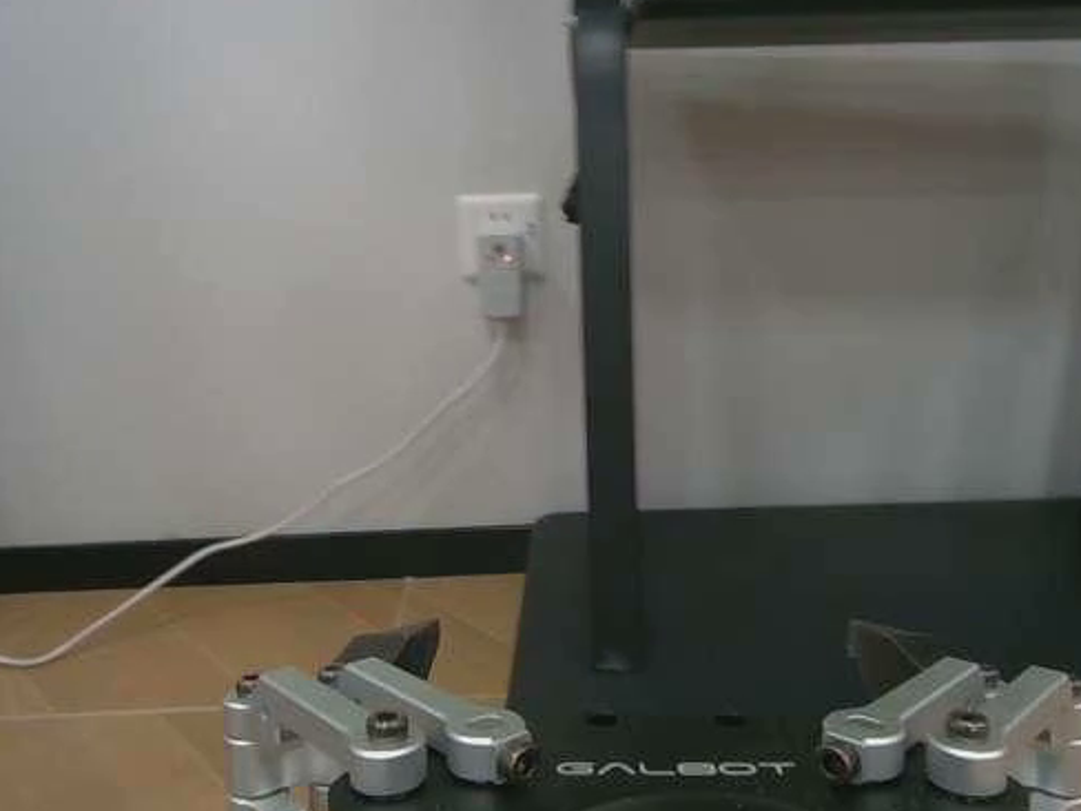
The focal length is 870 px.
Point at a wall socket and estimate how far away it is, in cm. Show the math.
Position in the image: (484, 216)
Endpoints: (458, 238), (540, 235)
Size in pixels = √((540 − 458)² + (238 − 235)²) = 82 px
True size ≈ 8.5 cm
Depth = focal length × true size / size in pixels = 870 × 8.5 / 82 = 90.2 cm
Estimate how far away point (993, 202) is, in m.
0.917
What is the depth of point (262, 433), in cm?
97.3
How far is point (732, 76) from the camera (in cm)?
86.1
